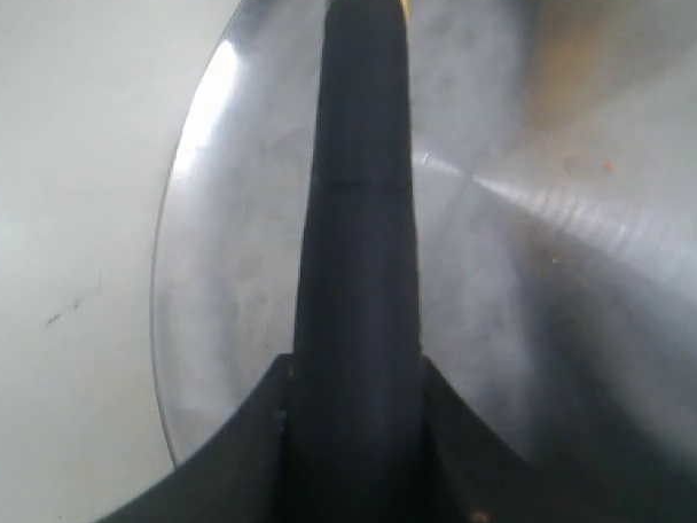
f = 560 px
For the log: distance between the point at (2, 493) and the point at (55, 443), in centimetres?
About 5.6 centimetres apart.
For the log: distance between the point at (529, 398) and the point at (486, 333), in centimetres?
About 1.9 centimetres apart.
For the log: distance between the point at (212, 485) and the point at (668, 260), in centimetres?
About 10.3 centimetres apart.
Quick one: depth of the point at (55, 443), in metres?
Somewhere near 0.278 metres.
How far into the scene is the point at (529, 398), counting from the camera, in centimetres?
Estimated at 13.6 centimetres.
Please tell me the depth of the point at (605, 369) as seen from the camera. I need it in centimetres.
It's 12.6 centimetres away.
